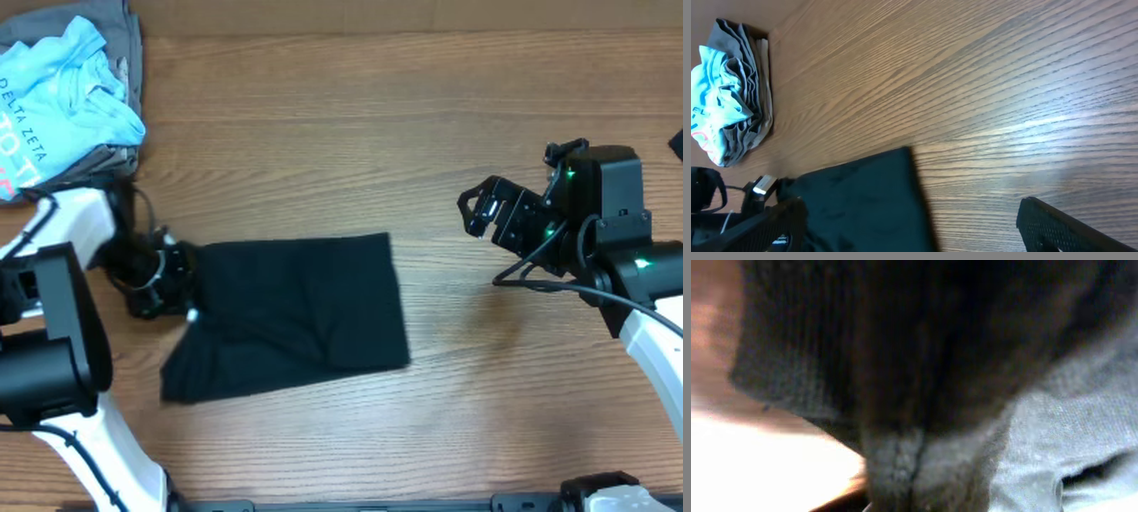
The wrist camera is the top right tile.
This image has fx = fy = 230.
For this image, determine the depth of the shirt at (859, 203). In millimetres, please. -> It's roughly 352mm from the lens.
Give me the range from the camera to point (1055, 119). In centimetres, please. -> The camera is 22.7cm from point (1055, 119).
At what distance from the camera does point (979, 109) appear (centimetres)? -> Around 27.1cm.
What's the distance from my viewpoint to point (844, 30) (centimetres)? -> Close to 42.0cm.
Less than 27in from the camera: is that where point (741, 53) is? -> yes
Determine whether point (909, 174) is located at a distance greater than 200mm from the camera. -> yes
